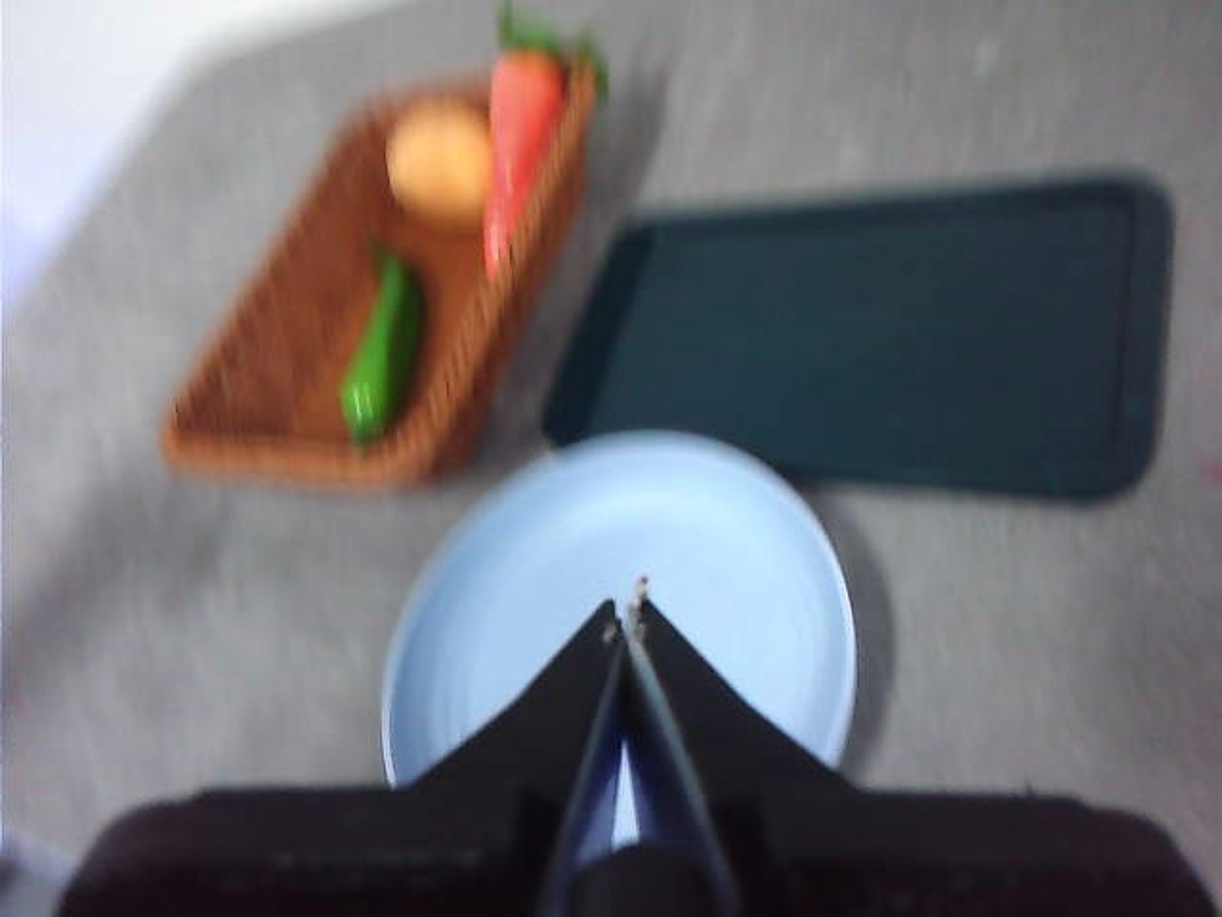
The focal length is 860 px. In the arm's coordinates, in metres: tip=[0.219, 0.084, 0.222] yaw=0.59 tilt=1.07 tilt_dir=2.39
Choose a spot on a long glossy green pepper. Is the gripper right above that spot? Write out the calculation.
Long glossy green pepper: pixel (379, 371)
Spot straight below the gripper: below the picture
Gap right in the picture ~ -0.204 m
Gap up in the picture ~ 0.261 m
Picture right, in the arm's axes = (cos(yaw), sin(yaw)) = (cos(0.59), sin(0.59)) = (0.831, 0.556)
Picture up, in the arm's axes = (-sin(yaw), cos(yaw)) = (-0.556, 0.831)
Move = gap right * picture right + gap up * picture up = -0.204 * (0.831, 0.556) + 0.261 * (-0.556, 0.831) = (-0.315, 0.103) m
New position = tip + move = (0.219, 0.084) + (-0.315, 0.103) = (-0.096, 0.187) m
Length of the move = sqrt((-0.315)**2 + 0.103**2) = 0.331 m
Lined up (within 0.02 m)? 0.331 >= 0.02, so no
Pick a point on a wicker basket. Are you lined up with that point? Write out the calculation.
Wicker basket: pixel (256, 409)
Spot straight below the gripper: below the picture
Gap right in the picture ~ -0.285 m
Gap up in the picture ~ 0.261 m
Picture right, in the arm's axes = (cos(yaw), sin(yaw)) = (cos(0.59), sin(0.59)) = (0.831, 0.556)
Picture up, in the arm's axes = (-sin(yaw), cos(yaw)) = (-0.556, 0.831)
Move = gap right * picture right + gap up * picture up = -0.285 * (0.831, 0.556) + 0.261 * (-0.556, 0.831) = (-0.382, 0.058) m
New position = tip + move = (0.219, 0.084) + (-0.382, 0.058) = (-0.163, 0.142) m
Length of the move = sqrt((-0.382)**2 + 0.058**2) = 0.386 m
Lined up (within 0.02 m)? 0.386 >= 0.02, so no
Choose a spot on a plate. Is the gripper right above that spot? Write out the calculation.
Plate: pixel (680, 511)
Spot straight below the gripper: below the picture
Gap right in the picture ~ -0.053 m
Gap up in the picture ~ 0.162 m
Picture right, in the arm's axes = (cos(yaw), sin(yaw)) = (cos(0.59), sin(0.59)) = (0.831, 0.556)
Picture up, in the arm's axes = (-sin(yaw), cos(yaw)) = (-0.556, 0.831)
Move = gap right * picture right + gap up * picture up = -0.053 * (0.831, 0.556) + 0.162 * (-0.556, 0.831) = (-0.134, 0.105) m
New position = tip + move = (0.219, 0.084) + (-0.134, 0.105) = (0.085, 0.189) m
Length of the move = sqrt((-0.134)**2 + 0.105**2) = 0.170 m
Lined up (within 0.02 m)? 0.170 >= 0.02, so no
